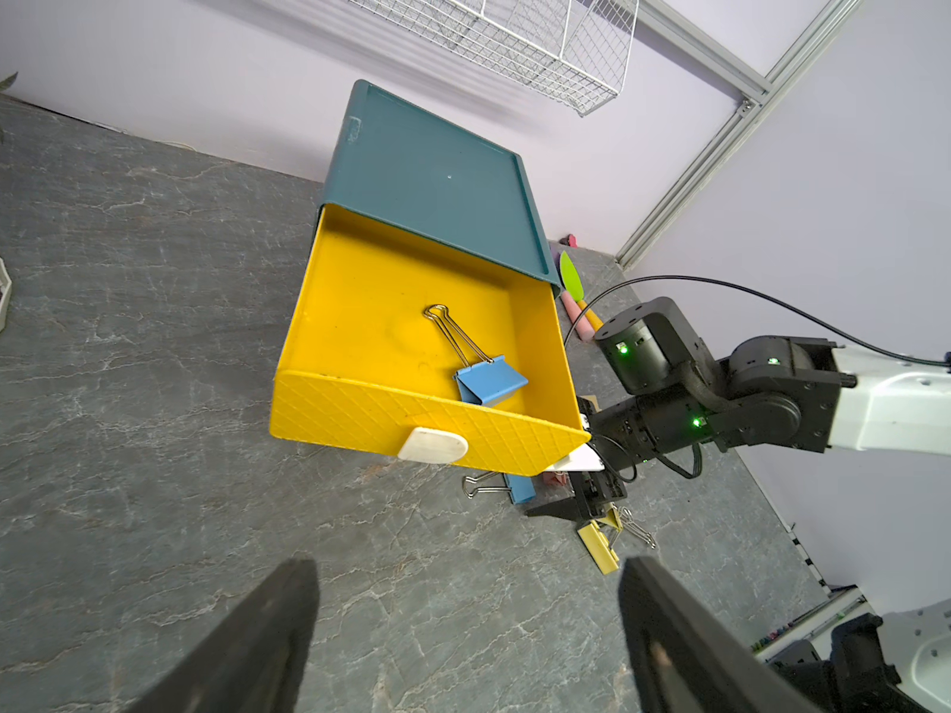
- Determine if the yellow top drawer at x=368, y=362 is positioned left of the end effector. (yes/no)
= Yes.
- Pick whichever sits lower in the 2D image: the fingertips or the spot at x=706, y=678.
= The spot at x=706, y=678.
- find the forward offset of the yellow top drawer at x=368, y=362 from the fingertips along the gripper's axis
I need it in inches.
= 6.9
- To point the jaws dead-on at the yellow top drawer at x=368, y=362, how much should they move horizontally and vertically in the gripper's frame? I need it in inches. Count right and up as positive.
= -2.5, -1.6
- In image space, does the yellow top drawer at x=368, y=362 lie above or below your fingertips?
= Above.
